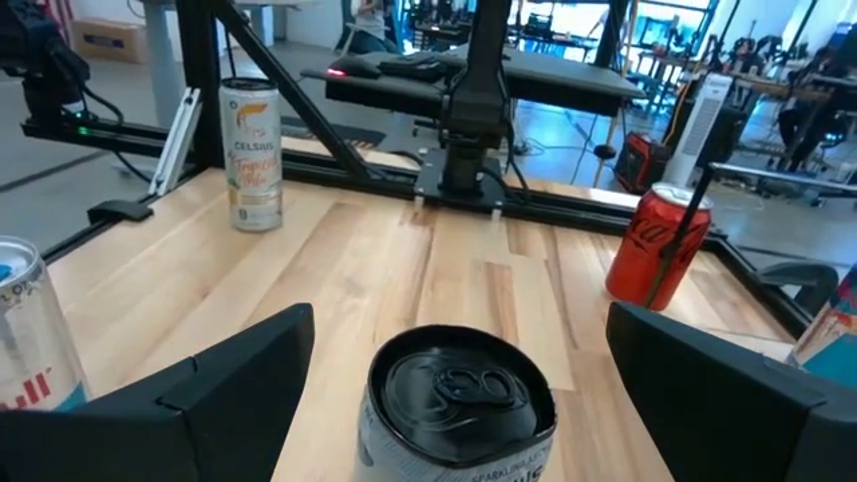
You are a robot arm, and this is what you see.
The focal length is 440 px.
Q: If the arm on the image's left takes whichever of the two is further left, which does it take, the red can at 662,206 or the tall white can at 248,94?
(A) the red can (B) the tall white can
A: (B) the tall white can
Q: If I drag the black-topped can at 457,407 straight away from the red can at 662,206, which way does it move in the image, left or right?
(A) right (B) left
A: (B) left
Q: Rebuilding this photo as paper cutout layers, should the black-topped can at 457,407 be placed in front of the tall white can at 248,94?
(A) yes (B) no
A: (A) yes
Q: To drag the tall white can at 248,94 away from the black-topped can at 457,407, should I pull it rightward in the picture?
(A) no (B) yes
A: (A) no
Q: Relative to the black-topped can at 457,407, does the tall white can at 248,94 belong to the foreground or the background of the shot?
(A) the background (B) the foreground
A: (A) the background
